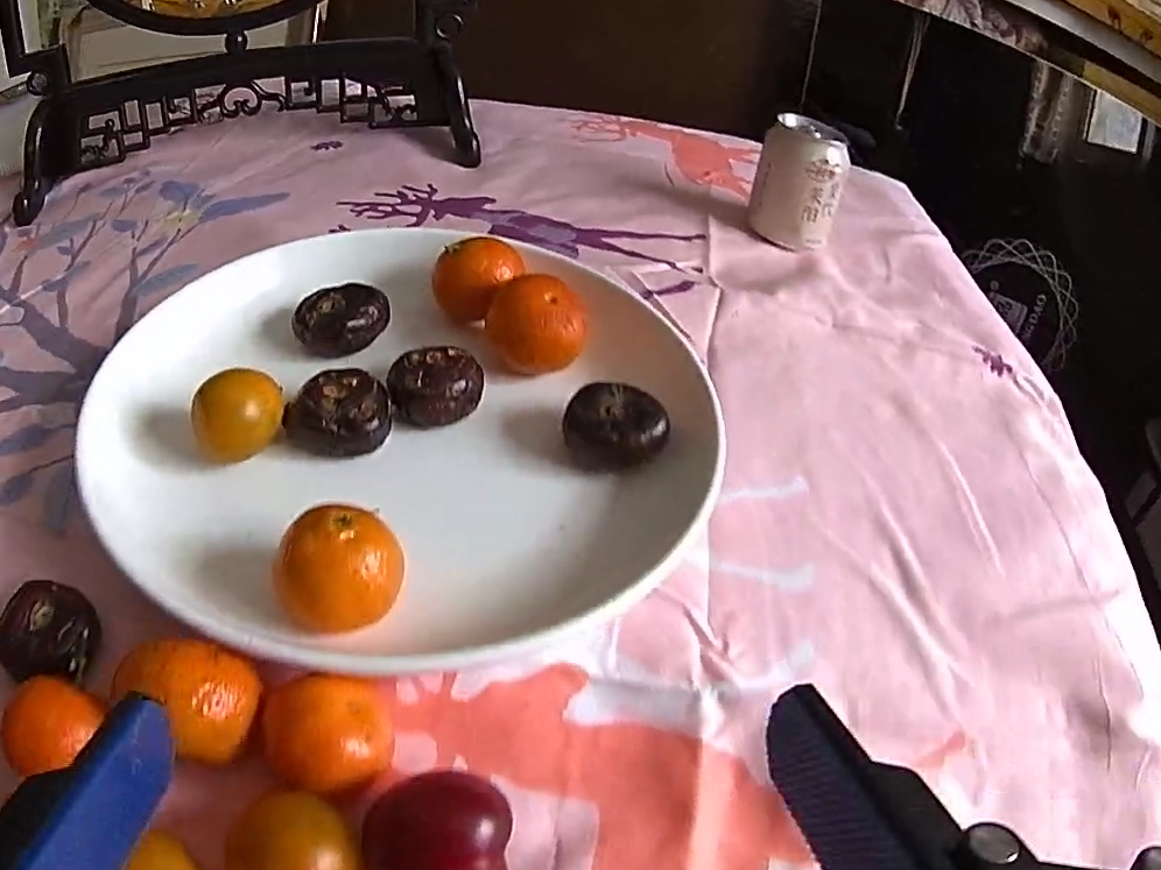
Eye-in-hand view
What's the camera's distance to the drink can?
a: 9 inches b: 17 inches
b
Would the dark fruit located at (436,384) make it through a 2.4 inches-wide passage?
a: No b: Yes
b
